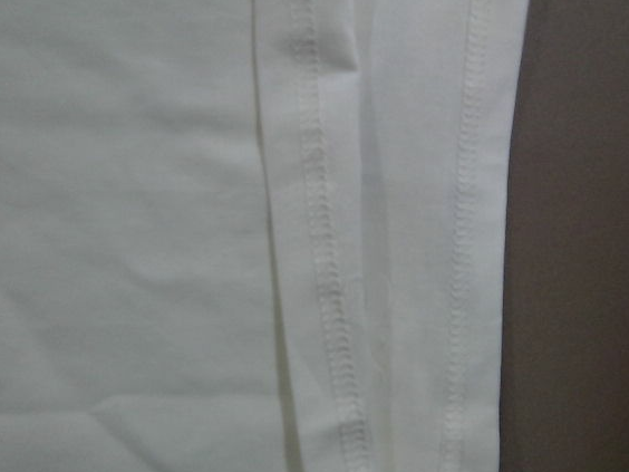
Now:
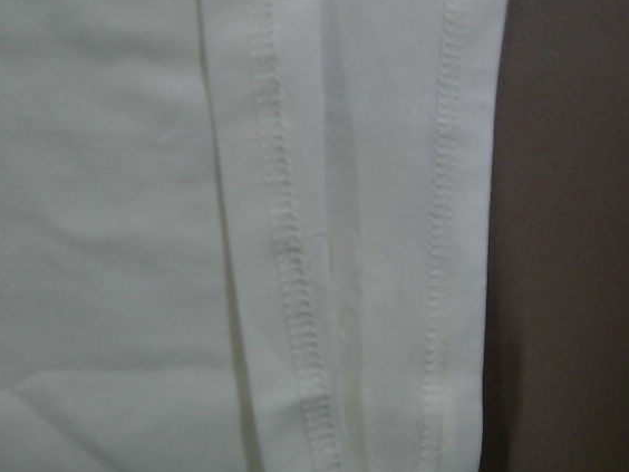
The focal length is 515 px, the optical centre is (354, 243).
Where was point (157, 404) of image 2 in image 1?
[214, 426]
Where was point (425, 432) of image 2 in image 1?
[448, 455]
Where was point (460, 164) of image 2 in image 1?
[478, 217]
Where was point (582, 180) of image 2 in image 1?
[587, 230]
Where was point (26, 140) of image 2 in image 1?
[111, 199]
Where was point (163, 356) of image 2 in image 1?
[220, 384]
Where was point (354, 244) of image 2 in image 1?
[385, 288]
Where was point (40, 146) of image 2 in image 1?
[123, 205]
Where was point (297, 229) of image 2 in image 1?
[336, 274]
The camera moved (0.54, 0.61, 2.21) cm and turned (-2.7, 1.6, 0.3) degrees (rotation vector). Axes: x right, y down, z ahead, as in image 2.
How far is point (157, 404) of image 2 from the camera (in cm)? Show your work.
Match in image 1: (214, 426)
Lens distortion: small
Without the rotation = (214, 426) rotated by (2.7, -1.6, -0.3) degrees = (202, 401)
Shift in x = 202 − 157 = 45 px
Pixels from centre = 202 − 354 = -152 px
Depth = (focal length × move right − pixels from centre × move ahead) ÷ shift = (515 × 0.54 − (-152) × 2.21) ÷ 45 = (278.1 − (-335.92)) ÷ 45 = 614.02 ÷ 45 = 13.6 cm
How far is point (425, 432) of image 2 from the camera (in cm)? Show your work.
Match in image 1: (448, 455)
Lens distortion: small
Without the rotation = (448, 455) rotated by (2.7, -1.6, -0.3) degrees = (433, 426)
Shift in x = 433 − 425 = 8 px, too small to triangulate
Depth ≈ 15.3 cm
